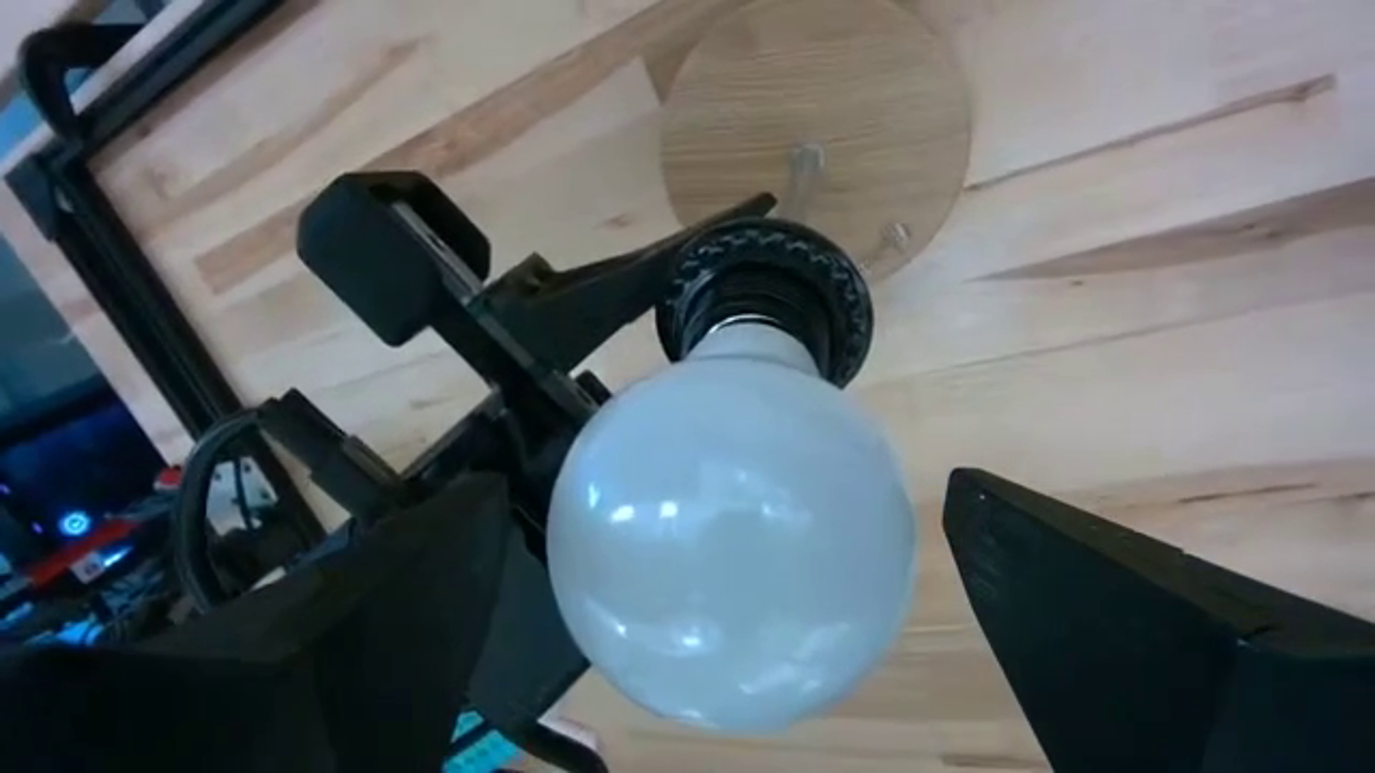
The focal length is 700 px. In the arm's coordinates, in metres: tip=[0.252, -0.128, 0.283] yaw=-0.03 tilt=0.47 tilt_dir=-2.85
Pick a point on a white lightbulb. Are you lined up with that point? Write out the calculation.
White lightbulb: pixel (731, 535)
Where the gripper would land: (750, 502)
Error right in the picture ≈ 0.003 m
Error up in the picture ≈ 0.006 m, after correcting for the viewing angle (in raw pixels, the point is below the landing spot)
Picture right, in the arm's axes = (cos(yaw), sin(yaw)) = (cos(-0.03), sin(-0.03)) = (1.000, -0.030)
Picture up, in the arm's axes = (-sin(yaw), cos(yaw)) = (0.030, 1.000)
Move = error right × picture right + error up × picture up = 0.003 × (1.000, -0.030) + 0.006 × (0.030, 1.000) = (0.003, 0.006) m
Goal = tip + move = (0.252, -0.128) + (0.003, 0.006) = (0.255, -0.122) m
Length of the move = √(0.003² + 0.006²) = 0.007 m
Lined up (within 0.02 m)? 0.007 < 0.02, so yes
